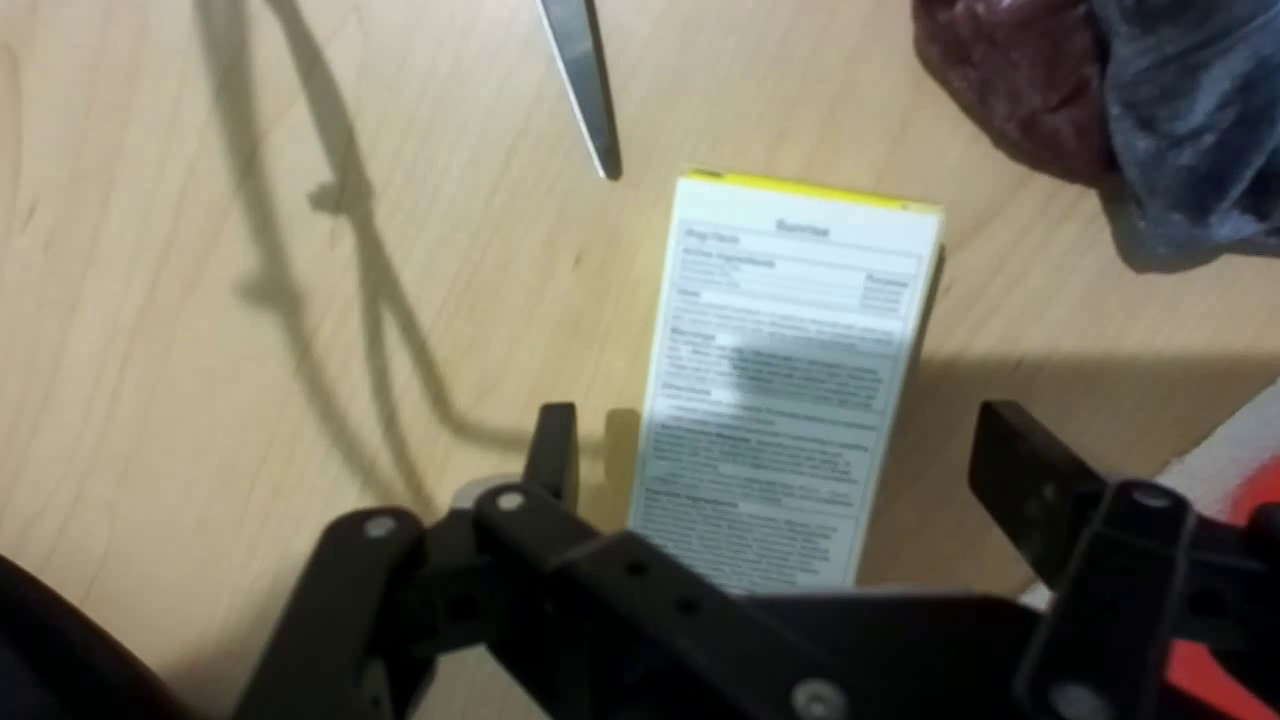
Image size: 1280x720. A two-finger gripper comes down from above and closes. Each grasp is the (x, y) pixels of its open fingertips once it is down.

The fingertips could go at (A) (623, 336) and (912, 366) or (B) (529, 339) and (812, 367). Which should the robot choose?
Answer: A

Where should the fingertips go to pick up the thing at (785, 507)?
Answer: [[607, 353], [922, 403]]

